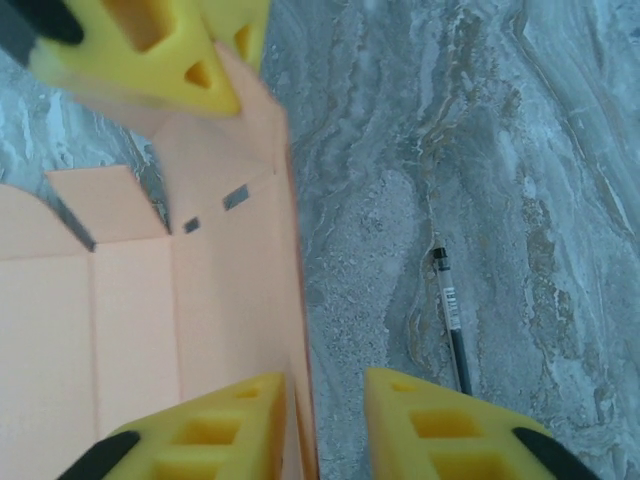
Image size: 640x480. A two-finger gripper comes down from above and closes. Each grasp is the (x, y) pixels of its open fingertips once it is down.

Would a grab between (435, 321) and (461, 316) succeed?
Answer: Yes

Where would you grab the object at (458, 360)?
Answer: [[432, 317], [461, 317]]

